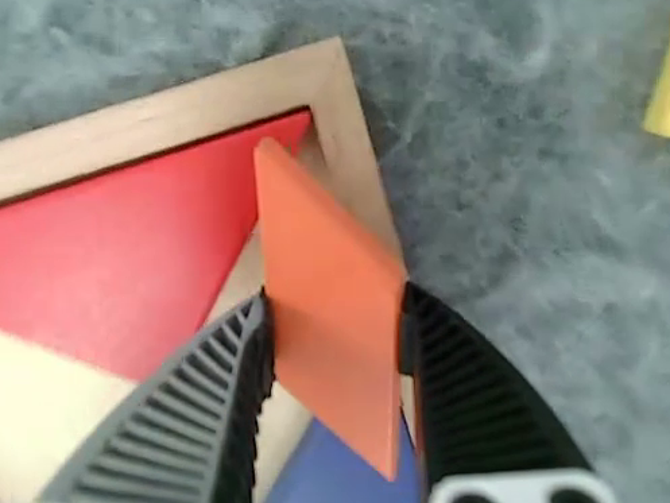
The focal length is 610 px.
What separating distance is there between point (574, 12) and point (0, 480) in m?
0.171

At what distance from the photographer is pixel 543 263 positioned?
13.9cm

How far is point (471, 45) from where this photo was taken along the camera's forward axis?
0.123 metres

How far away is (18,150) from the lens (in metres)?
0.124

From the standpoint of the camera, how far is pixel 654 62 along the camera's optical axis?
12.5 cm

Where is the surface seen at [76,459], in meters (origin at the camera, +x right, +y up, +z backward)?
(-0.036, -0.029, -0.087)

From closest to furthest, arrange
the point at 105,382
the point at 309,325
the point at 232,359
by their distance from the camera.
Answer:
1. the point at 232,359
2. the point at 309,325
3. the point at 105,382

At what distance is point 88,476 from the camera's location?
8.4cm

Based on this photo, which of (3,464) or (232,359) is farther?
(3,464)

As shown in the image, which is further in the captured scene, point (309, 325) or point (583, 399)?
point (583, 399)

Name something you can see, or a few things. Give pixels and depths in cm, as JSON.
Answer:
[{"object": "pale wooden tray", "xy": [359, 167], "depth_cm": 12.6}]

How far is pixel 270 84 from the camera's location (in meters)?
0.119

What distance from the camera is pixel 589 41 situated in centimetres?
12.3

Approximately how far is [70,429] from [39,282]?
0.041 metres

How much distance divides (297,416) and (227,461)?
0.220 feet

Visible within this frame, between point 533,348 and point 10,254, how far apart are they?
120 mm

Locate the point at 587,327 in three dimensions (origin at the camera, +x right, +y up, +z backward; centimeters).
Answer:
(6.0, -1.8, -14.4)

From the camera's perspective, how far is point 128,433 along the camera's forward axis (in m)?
0.091
